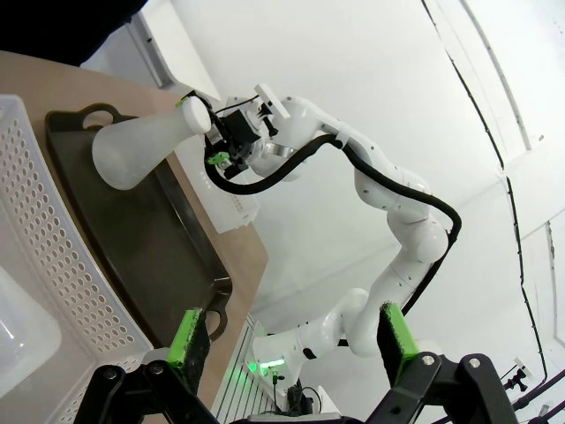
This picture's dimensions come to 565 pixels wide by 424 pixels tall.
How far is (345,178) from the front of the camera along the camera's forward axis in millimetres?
1516

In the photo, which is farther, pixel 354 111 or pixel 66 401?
pixel 354 111

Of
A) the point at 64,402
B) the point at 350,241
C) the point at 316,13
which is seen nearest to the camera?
the point at 64,402

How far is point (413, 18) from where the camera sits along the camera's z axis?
126.5 centimetres

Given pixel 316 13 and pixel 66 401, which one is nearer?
pixel 66 401

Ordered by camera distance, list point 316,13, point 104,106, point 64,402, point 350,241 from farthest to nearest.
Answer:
point 350,241 → point 316,13 → point 104,106 → point 64,402

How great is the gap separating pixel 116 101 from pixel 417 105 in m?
1.315

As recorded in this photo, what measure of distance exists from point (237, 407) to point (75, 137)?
70.3 centimetres

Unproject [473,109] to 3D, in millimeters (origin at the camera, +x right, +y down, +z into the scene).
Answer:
(971, -544, 1359)

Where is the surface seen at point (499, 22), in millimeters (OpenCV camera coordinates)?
(1191, -1063, 1226)

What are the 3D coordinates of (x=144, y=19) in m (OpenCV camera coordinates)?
(-0.457, -0.652, 0.854)

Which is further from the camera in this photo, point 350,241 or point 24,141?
point 350,241

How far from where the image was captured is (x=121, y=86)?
1.890ft

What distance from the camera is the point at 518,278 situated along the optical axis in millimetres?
1571

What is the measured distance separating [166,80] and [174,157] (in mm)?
478

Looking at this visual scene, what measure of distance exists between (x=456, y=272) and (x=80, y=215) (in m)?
1.773

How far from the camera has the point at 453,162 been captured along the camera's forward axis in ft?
4.714

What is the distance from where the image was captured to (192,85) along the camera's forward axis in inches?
41.40

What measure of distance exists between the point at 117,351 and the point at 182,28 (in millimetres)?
1469

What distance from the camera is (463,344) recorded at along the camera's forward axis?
1700 millimetres

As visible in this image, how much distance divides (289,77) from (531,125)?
53.81 inches

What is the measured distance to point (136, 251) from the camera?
0.424 m

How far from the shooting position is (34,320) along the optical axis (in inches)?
6.92
